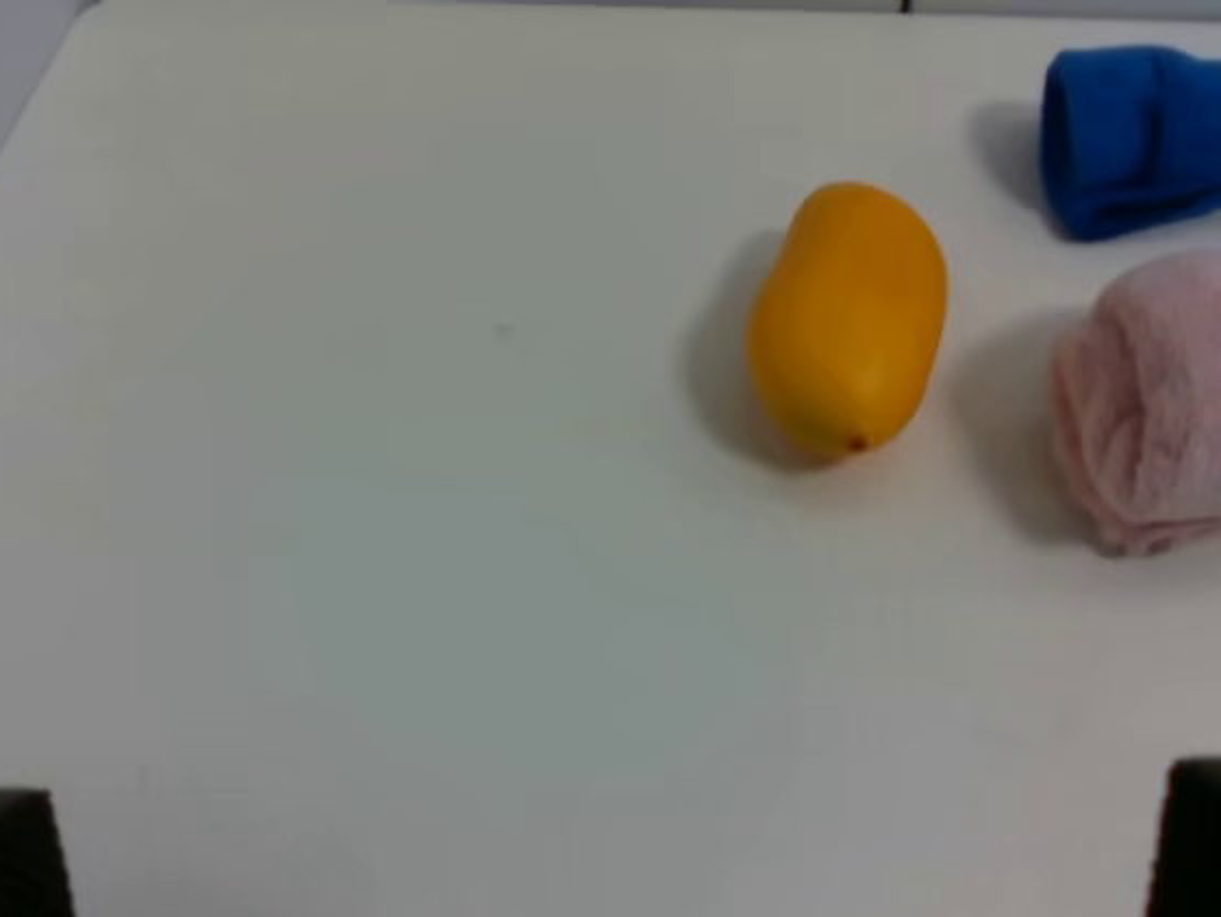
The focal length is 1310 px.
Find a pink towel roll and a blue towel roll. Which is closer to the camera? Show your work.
Pink towel roll: pixel (1137, 370), depth ≈ 41.1 cm
Blue towel roll: pixel (1130, 114), depth ≈ 51.1 cm
Comparison: 41.1 < 51.1
Closer to the camera: pink towel roll
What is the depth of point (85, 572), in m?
0.440
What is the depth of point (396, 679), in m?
0.414
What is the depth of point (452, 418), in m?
0.484
